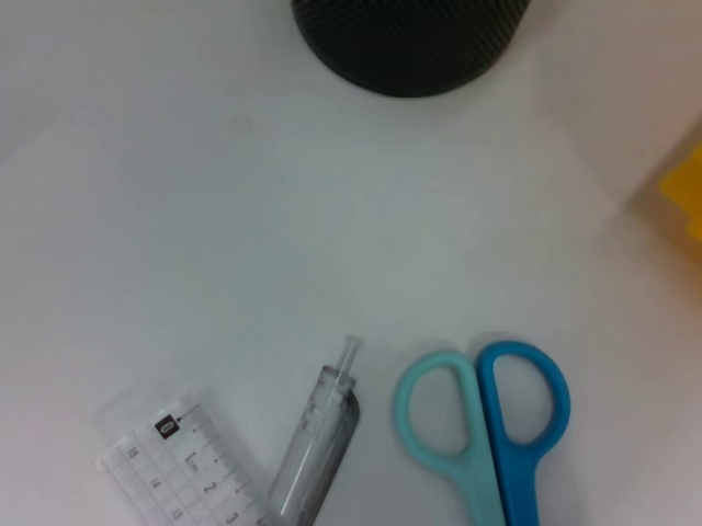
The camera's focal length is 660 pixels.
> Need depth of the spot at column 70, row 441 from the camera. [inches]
7.1 inches or so.
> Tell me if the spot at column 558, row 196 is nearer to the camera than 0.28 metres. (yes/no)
yes
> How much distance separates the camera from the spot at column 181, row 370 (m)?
About 0.187 metres.
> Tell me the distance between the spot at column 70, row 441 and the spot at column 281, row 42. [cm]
It comes to 13.5 centimetres.
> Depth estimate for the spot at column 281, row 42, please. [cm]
It's 21.6 centimetres away.
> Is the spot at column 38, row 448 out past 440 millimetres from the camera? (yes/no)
no
